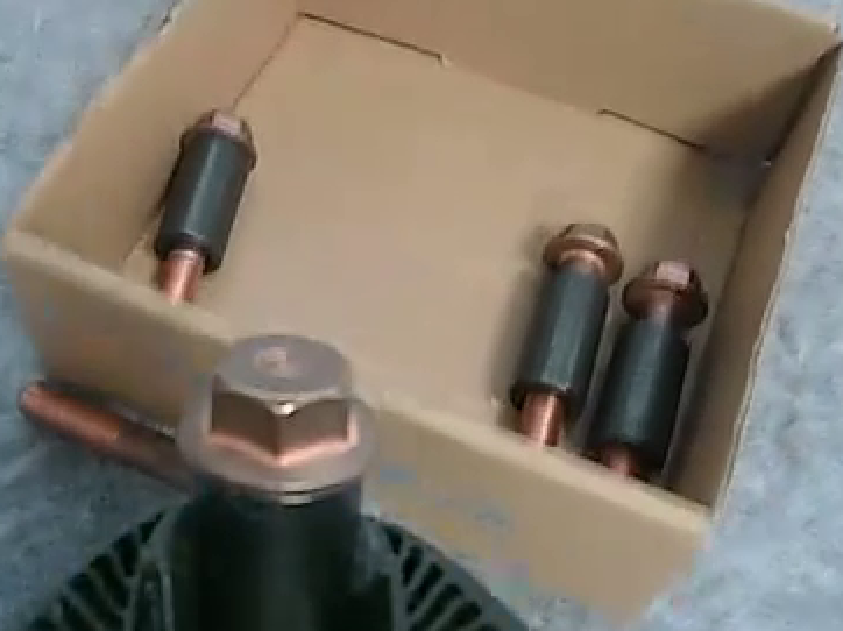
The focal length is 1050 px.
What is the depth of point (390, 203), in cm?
29.3
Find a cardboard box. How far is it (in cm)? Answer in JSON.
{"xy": [457, 84], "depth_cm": 32.1}
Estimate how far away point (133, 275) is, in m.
0.274
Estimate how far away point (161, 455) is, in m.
0.241
